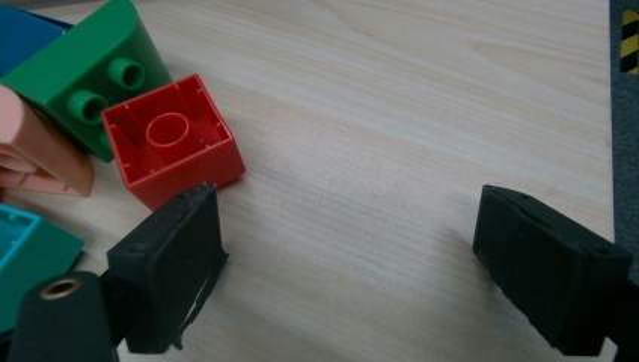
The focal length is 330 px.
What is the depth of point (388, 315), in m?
0.094
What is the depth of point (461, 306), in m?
0.095
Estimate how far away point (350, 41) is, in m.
0.151
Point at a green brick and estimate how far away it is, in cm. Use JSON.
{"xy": [91, 71], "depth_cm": 9.8}
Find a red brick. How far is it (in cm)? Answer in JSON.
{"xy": [172, 148], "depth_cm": 9.6}
